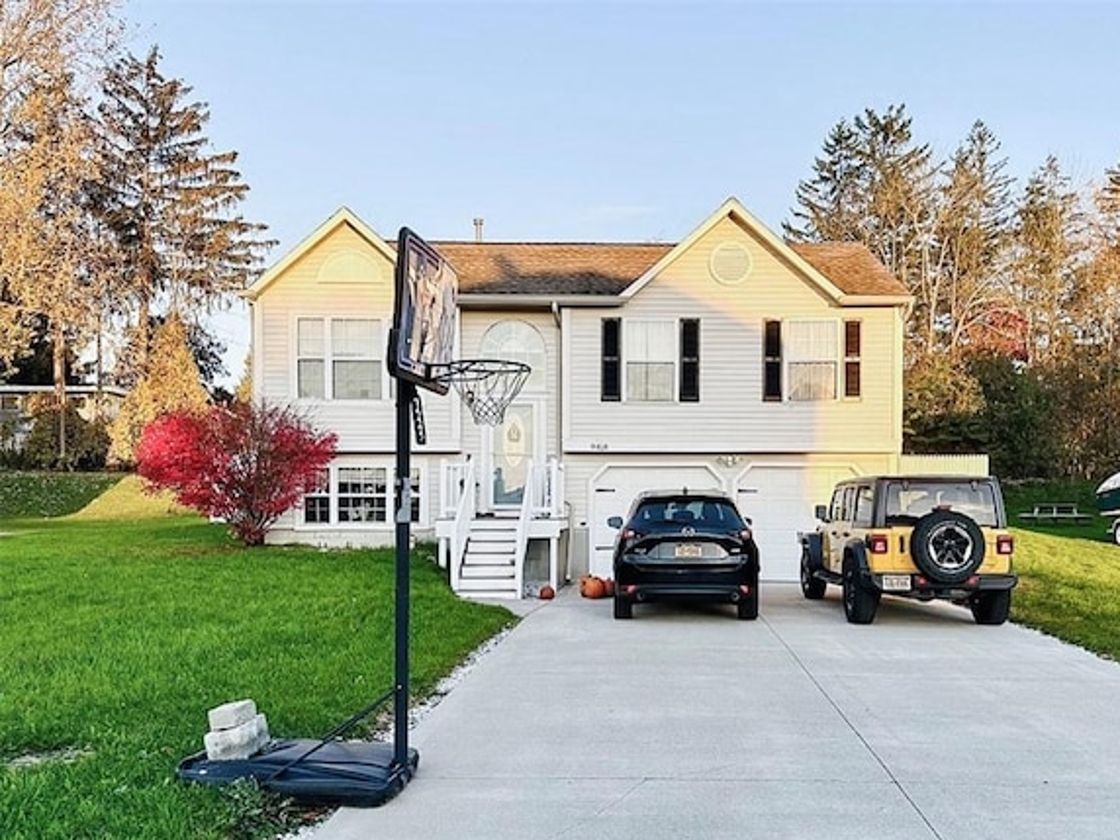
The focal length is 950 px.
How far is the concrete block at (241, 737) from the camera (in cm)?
519.5
